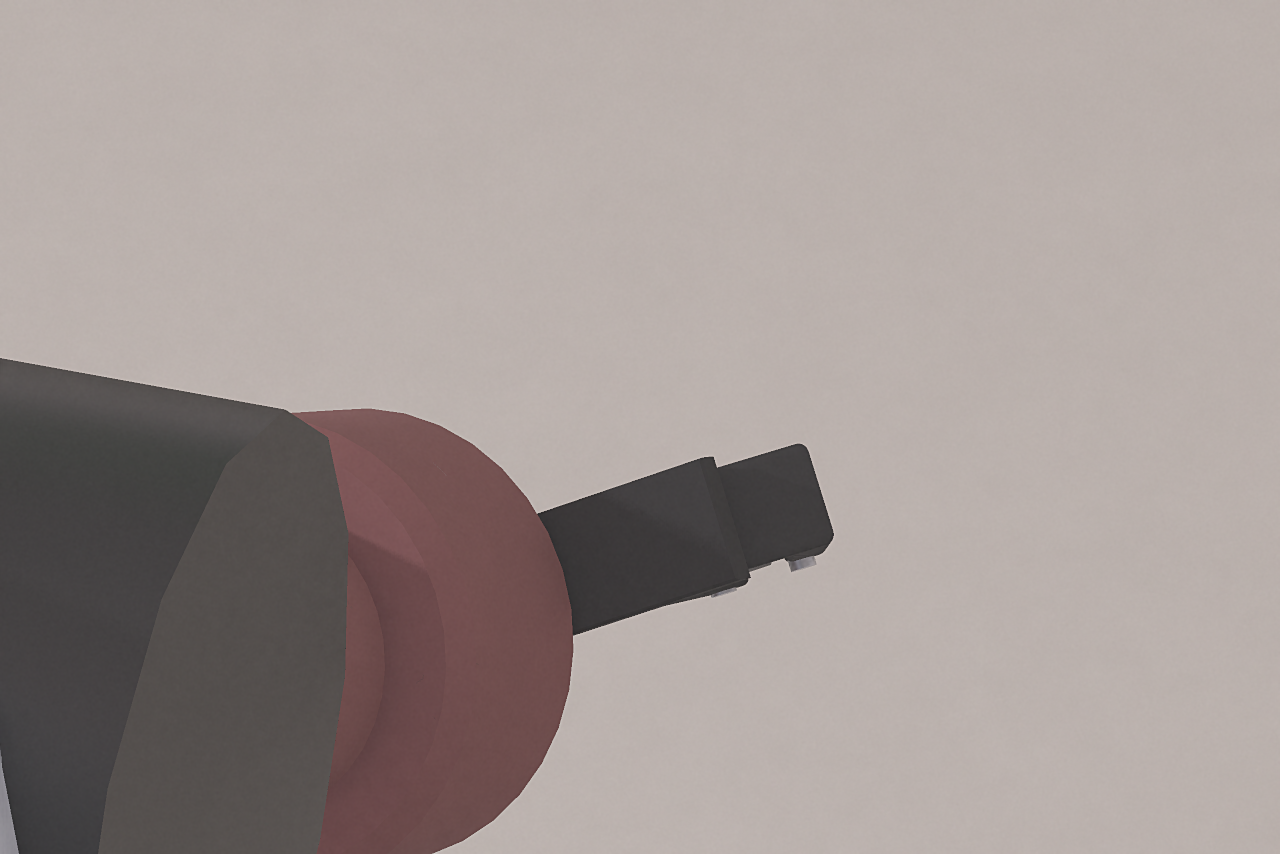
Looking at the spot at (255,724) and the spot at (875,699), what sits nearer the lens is the spot at (255,724).
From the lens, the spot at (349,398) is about 2.11 m away.
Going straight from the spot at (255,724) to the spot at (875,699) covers 1.43 m.
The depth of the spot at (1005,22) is 2.34 m.
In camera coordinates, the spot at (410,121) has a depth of 2.27 m.
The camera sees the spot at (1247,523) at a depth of 2.05 m.
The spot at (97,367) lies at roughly 2.13 m from the camera.
